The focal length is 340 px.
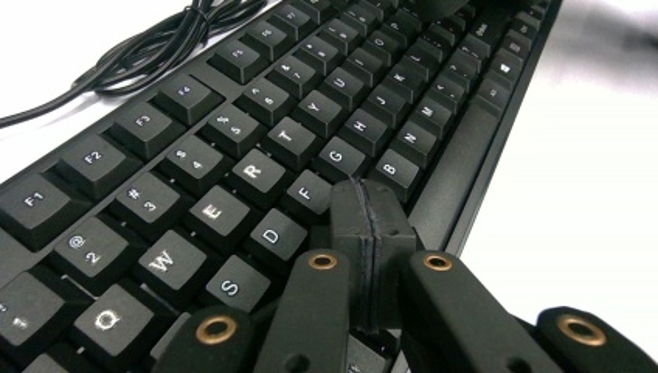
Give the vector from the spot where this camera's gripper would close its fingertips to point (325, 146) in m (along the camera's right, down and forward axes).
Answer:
(-0.012, -0.021, 0.011)

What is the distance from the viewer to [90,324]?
81 millimetres

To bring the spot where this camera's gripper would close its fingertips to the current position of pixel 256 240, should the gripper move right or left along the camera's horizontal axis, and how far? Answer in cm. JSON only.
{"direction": "left", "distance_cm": 3.2}

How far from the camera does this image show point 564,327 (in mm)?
54

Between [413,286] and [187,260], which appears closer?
[413,286]

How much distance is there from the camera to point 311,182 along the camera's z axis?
0.376ft

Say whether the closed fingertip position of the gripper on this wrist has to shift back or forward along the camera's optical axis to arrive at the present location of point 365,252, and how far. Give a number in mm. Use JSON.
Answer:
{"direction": "back", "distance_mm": 39}

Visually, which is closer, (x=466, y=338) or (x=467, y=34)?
(x=466, y=338)

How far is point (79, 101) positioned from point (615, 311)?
0.761 ft

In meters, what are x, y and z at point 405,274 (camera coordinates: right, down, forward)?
(0.016, 0.018, 0.069)

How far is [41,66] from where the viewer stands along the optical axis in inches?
5.61

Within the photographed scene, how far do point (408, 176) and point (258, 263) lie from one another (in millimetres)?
62

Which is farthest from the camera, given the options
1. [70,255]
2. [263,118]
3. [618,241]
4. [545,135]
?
[545,135]

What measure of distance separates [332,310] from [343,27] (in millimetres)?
144

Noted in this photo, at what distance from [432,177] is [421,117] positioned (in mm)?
30

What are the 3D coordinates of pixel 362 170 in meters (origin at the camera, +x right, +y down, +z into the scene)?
(0.013, -0.006, 0.124)

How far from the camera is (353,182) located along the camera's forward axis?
0.100 meters

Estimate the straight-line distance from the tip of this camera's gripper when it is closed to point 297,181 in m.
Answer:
0.022

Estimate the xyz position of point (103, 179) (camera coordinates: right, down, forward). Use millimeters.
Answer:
(-67, -2, 100)

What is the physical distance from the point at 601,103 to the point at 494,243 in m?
0.144

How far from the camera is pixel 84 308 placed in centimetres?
8.5

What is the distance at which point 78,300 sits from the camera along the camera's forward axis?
0.085m

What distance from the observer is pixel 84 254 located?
0.088 m

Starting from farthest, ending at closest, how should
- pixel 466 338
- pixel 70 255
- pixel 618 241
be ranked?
pixel 618 241 > pixel 70 255 > pixel 466 338

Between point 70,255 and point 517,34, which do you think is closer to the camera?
point 70,255

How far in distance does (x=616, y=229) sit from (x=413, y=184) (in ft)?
0.358

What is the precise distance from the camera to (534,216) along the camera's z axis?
149 millimetres
